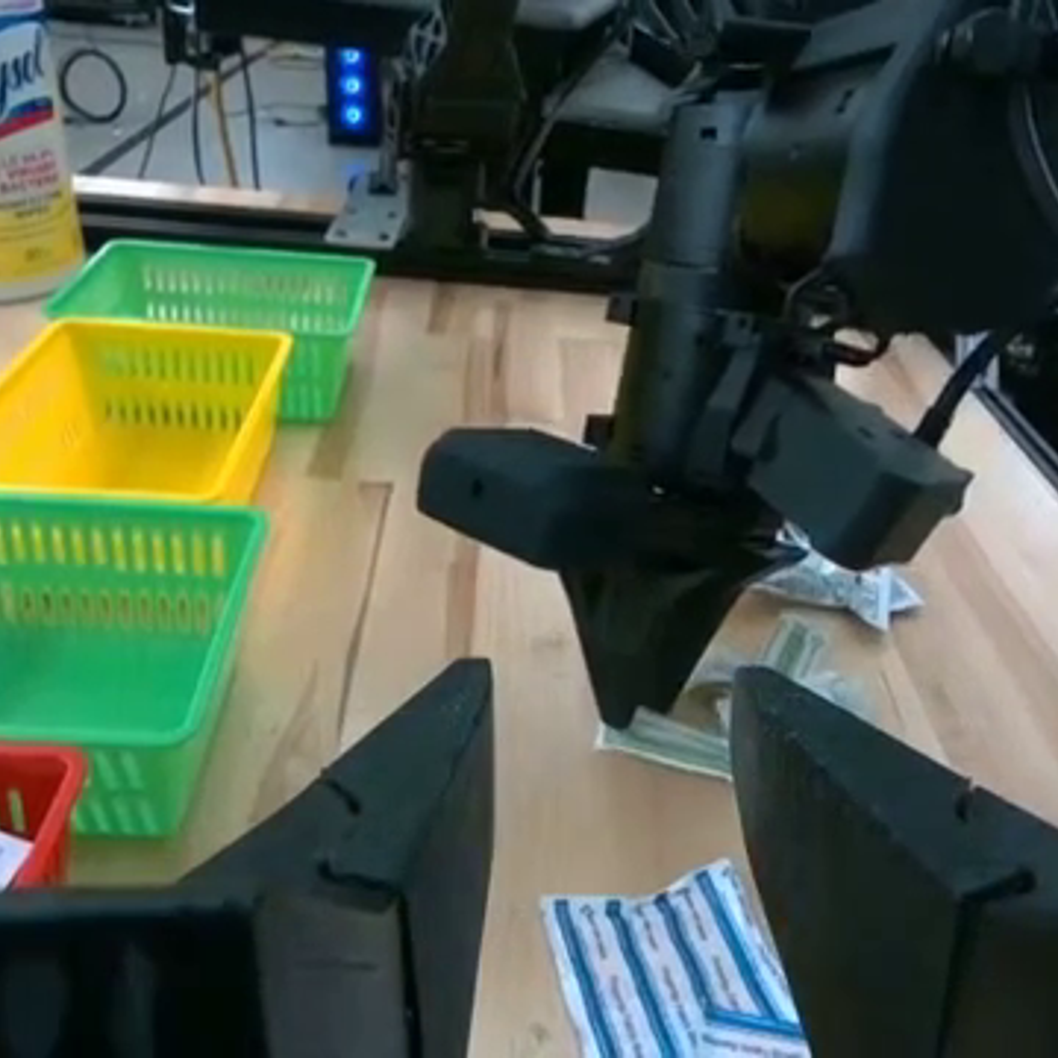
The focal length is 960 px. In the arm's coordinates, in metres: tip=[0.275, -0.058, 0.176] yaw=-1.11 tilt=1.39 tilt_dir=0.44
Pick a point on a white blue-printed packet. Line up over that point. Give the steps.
White blue-printed packet: at (677, 988)
Where the gripper would land: below the picture
Gap right in the picture ≈ 0.051 m
Gap up in the picture ≈ 0.081 m
Picture right, in the arm's axes = (cos(yaw), sin(yaw)) = (cos(-1.11), sin(-1.11)) = (0.445, -0.896)
Picture up, in the arm's axes = (-sin(yaw), cos(yaw)) = (0.896, 0.445)
Move = gap right · picture right + gap up · picture up = 0.051 · (0.445, -0.896) + 0.081 · (0.896, 0.445) = (0.095, -0.010) m
Goal = tip + move = (0.275, -0.058) + (0.095, -0.010) = (0.370, -0.068) m
Distance to move = √(0.095² + (-0.010)²) = 0.096 m
Lined up to begin with (within 0.02 m)? 0.096 ≥ 0.02, so no
